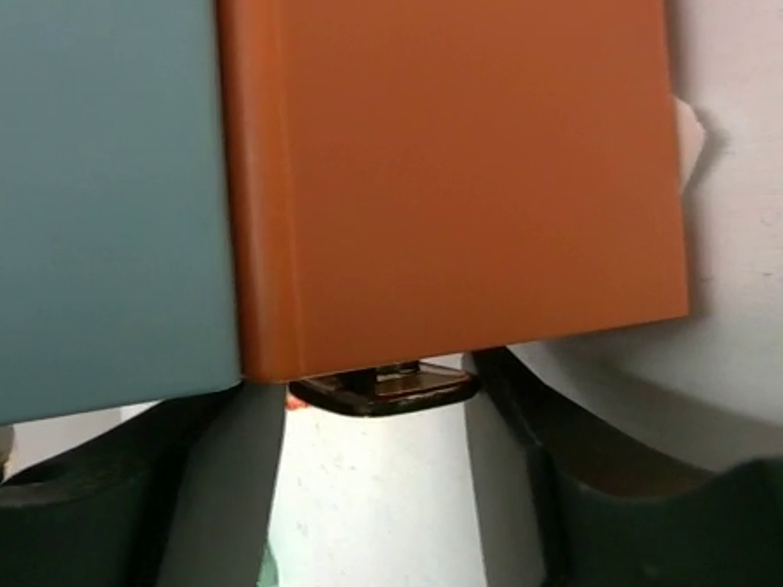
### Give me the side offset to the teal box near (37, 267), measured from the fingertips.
left: 3.0 cm

